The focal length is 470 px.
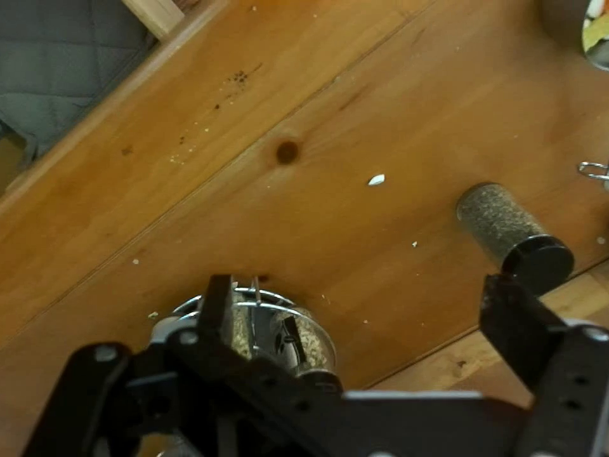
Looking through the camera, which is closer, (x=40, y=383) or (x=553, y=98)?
(x=553, y=98)

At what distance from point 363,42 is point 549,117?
0.521 feet

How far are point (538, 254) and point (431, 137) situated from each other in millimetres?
110

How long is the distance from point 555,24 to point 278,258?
254mm

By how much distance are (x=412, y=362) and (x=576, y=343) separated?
0.407 m

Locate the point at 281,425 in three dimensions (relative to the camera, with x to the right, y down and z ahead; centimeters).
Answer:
(-0.4, 3.4, 8.0)

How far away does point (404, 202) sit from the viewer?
0.386 m

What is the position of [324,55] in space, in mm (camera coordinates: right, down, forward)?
(13, -113, 306)

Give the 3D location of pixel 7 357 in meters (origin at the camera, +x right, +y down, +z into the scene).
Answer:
(-0.277, 0.121, 0.416)

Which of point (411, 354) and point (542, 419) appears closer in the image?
point (542, 419)

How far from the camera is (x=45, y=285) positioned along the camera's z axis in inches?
14.83

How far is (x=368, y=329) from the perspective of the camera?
468 mm

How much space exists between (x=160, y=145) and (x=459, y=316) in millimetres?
332

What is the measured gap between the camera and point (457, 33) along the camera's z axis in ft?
1.028

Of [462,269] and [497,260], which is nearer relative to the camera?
[497,260]

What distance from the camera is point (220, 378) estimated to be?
92 millimetres

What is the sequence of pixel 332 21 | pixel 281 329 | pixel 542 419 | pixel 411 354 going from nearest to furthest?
pixel 542 419
pixel 332 21
pixel 281 329
pixel 411 354

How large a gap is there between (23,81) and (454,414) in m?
0.544

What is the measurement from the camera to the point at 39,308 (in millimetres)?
390

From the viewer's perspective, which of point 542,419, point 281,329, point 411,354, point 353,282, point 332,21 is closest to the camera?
point 542,419

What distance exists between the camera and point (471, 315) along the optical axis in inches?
18.79

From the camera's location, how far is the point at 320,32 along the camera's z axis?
29.7 centimetres

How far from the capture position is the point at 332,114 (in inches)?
13.04
